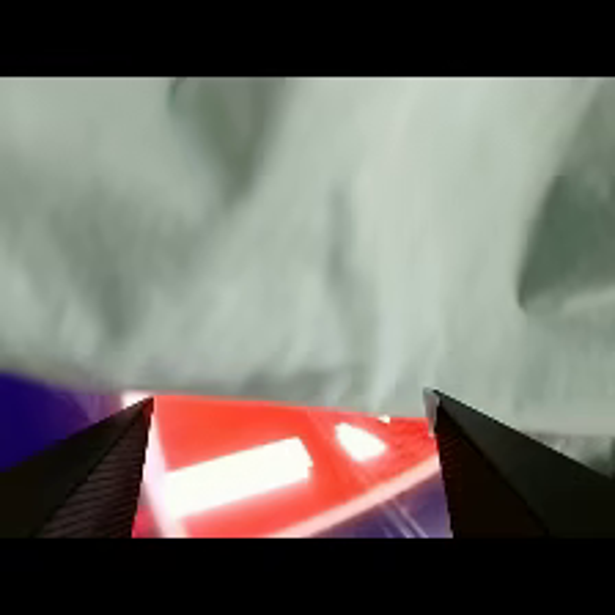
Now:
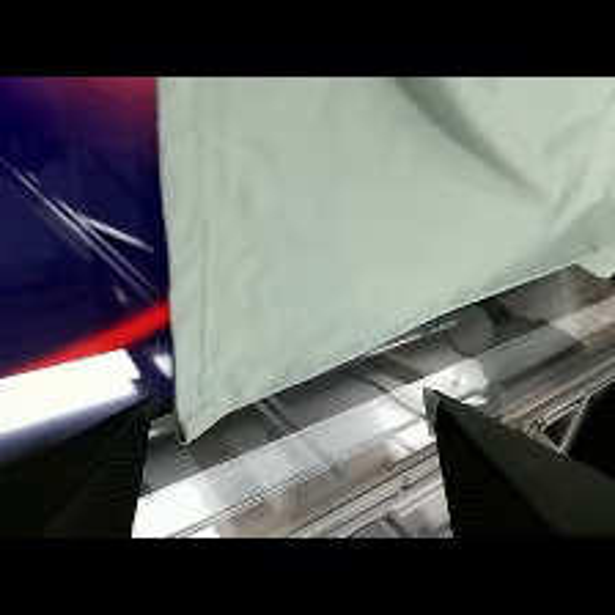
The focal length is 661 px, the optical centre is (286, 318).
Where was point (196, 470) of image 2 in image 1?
out of view
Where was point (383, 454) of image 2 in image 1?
out of view
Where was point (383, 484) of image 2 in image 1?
out of view
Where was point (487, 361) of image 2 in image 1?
out of view
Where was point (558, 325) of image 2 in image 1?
out of view
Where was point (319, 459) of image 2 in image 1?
out of view
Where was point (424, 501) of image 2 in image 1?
out of view
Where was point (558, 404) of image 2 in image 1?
out of view
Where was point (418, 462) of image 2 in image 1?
out of view
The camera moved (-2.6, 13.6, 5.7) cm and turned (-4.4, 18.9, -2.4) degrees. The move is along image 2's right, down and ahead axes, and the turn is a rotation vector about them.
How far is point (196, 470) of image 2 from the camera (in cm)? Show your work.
Match in image 1: out of view, so can't triangulate
Estimated depth: about 32.3 cm
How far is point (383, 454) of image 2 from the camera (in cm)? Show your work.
Match in image 1: out of view, so can't triangulate
Estimated depth: about 44.1 cm
